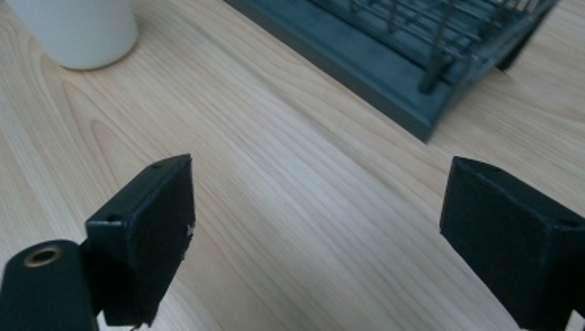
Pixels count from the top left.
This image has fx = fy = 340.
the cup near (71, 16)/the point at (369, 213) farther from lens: cup near (71, 16)
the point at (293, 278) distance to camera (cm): 15.6
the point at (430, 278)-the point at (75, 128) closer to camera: point at (430, 278)
